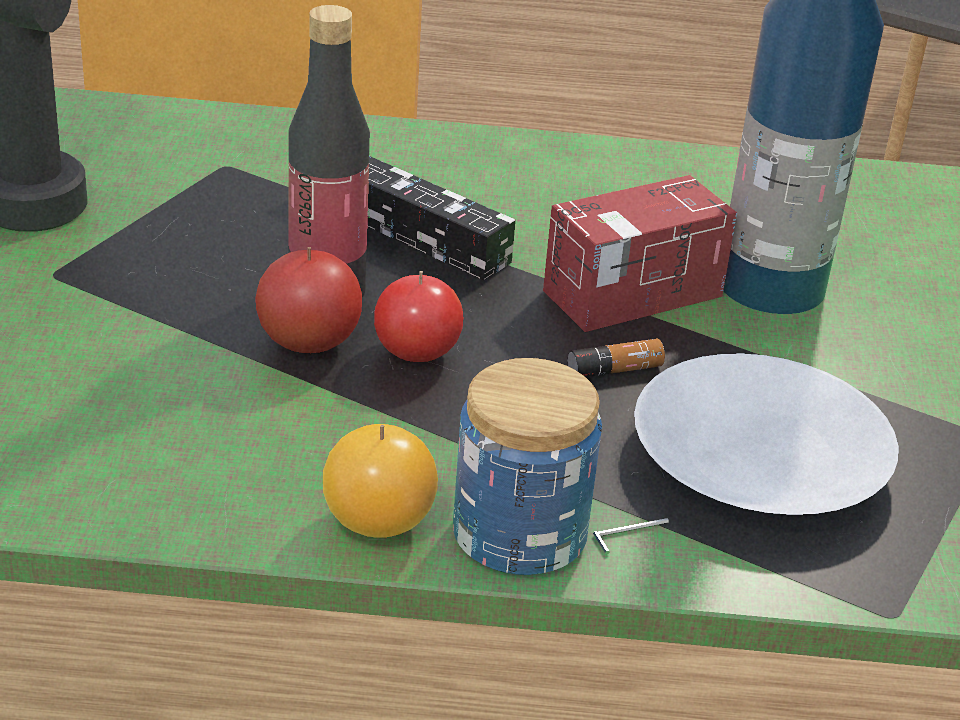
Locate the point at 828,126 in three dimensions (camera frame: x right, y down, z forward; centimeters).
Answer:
(25.7, -17.2, 121.9)

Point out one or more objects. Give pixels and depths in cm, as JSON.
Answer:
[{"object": "plate", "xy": [766, 434], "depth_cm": 117.3}, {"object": "bottle", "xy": [330, 150], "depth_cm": 119.7}]

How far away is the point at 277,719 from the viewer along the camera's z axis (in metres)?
1.89

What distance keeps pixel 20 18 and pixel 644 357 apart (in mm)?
532

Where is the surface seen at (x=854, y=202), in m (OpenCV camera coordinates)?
(0.334, -0.140, 1.473)

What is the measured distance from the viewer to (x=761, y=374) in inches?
47.67

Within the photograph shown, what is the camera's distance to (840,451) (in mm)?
1159

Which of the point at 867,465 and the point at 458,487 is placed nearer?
the point at 458,487

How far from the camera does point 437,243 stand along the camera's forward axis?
1338mm

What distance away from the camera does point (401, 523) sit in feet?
3.40

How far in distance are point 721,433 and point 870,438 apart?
0.10 m

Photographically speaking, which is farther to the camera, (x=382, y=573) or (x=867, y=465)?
(x=867, y=465)

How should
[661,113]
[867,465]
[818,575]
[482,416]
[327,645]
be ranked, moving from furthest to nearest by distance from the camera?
[661,113]
[327,645]
[867,465]
[818,575]
[482,416]

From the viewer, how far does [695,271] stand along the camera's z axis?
129.5cm

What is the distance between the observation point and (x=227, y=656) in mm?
1966

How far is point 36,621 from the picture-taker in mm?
1993

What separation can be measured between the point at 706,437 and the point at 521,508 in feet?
0.70

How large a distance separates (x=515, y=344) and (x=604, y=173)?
294 mm
